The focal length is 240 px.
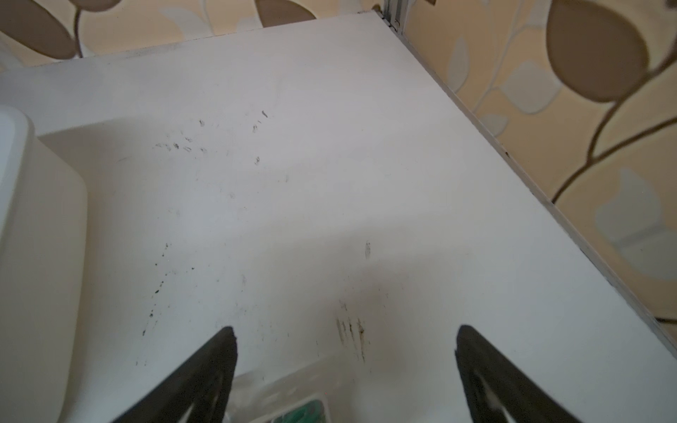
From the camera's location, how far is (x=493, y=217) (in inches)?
8.56

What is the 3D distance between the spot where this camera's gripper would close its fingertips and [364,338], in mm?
81

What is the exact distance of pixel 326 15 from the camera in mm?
426

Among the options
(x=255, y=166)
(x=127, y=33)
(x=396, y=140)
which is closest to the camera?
(x=255, y=166)

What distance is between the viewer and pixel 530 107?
0.275m

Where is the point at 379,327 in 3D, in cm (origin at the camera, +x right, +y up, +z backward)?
(2.6, -8.1, -17.0)

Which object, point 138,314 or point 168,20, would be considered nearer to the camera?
point 138,314

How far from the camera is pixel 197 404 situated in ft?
0.255

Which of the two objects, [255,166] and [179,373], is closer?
[179,373]

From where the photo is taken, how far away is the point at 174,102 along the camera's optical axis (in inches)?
11.66

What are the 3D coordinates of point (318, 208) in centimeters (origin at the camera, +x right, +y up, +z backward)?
(-2.4, -0.1, -22.0)

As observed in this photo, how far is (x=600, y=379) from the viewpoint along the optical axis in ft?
0.511

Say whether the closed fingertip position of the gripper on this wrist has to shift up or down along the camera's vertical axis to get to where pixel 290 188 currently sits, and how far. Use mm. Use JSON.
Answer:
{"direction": "up", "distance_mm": 68}

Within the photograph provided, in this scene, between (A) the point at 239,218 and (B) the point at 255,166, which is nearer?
(A) the point at 239,218

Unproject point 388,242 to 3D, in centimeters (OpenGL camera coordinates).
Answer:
(3.9, -2.8, -20.4)

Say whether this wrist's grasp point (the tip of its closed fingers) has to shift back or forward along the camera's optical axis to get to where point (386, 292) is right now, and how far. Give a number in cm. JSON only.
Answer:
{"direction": "forward", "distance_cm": 8.8}

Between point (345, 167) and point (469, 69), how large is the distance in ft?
0.817

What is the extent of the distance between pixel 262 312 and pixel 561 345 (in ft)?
0.699

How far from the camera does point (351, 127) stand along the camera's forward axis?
0.276 m

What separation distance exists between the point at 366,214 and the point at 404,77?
0.707ft

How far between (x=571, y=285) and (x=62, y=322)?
1.207 feet

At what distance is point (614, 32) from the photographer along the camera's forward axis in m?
0.198

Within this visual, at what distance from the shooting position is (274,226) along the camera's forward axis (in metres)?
0.210

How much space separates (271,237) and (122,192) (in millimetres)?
155

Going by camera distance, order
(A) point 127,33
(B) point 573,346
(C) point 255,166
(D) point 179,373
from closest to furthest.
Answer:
(D) point 179,373 → (B) point 573,346 → (C) point 255,166 → (A) point 127,33

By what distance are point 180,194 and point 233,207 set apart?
56mm

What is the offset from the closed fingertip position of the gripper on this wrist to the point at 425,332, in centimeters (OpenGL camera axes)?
(5.7, -3.3, -7.4)
